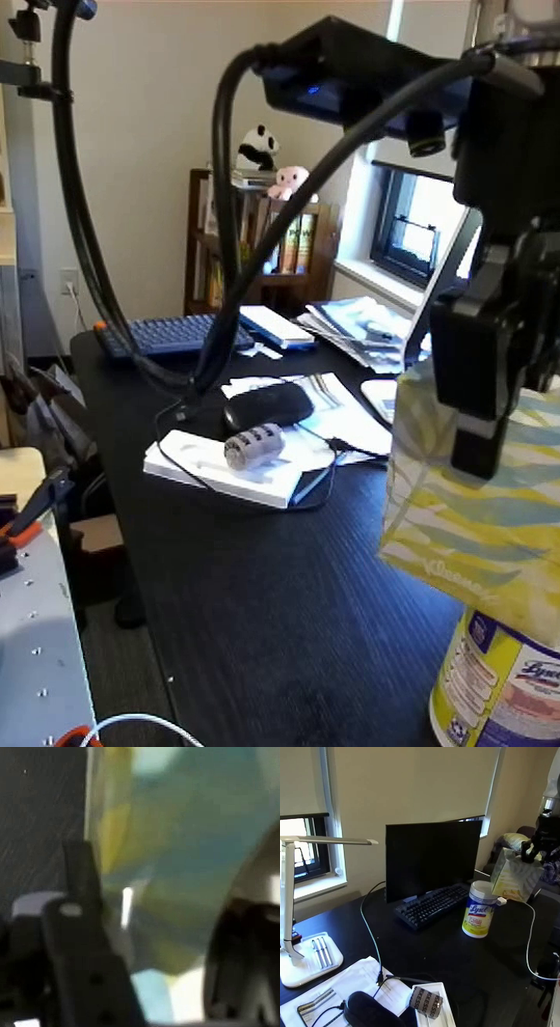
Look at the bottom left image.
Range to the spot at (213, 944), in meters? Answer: 0.133 m.
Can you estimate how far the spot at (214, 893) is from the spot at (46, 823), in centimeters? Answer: 39.7 cm.
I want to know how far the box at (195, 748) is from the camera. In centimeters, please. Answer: 12.3 cm.
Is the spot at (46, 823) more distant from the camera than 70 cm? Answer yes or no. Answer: No.
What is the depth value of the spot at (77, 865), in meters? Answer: 0.147 m.
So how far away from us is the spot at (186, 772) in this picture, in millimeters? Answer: 125 mm.
